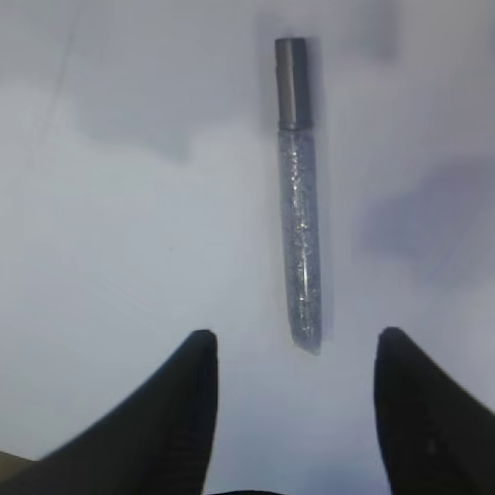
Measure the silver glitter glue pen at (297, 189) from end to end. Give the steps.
Physical size ≈ 12.9 cm
Endpoints: (291, 38), (305, 350)
Apparent size = √((305 - 291)² + (350 - 38)²) = 312 px
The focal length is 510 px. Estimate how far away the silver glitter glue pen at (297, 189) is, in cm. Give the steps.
Distance = focal length × physical size / apparent size = 510 × 12.9 / 312 = 21.1 cm
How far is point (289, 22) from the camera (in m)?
0.191
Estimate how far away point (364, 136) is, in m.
0.206
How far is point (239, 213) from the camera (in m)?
0.212
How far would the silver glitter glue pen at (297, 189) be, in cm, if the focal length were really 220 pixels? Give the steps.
Distance = focal length × physical size / apparent size = 220 × 12.9 / 312 = 9.1 cm
